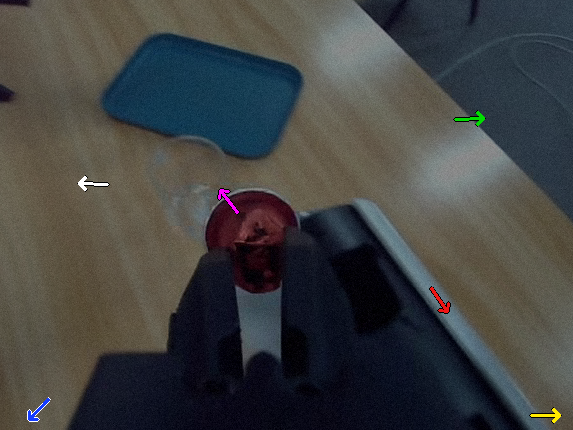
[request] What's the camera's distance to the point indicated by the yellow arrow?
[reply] About 34.4 cm.
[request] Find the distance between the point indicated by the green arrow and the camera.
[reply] About 163.1 cm.
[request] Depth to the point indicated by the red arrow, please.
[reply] About 16.3 cm.
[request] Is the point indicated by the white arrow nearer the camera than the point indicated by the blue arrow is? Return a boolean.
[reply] False
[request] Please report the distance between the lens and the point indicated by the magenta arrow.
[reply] About 44.4 cm.
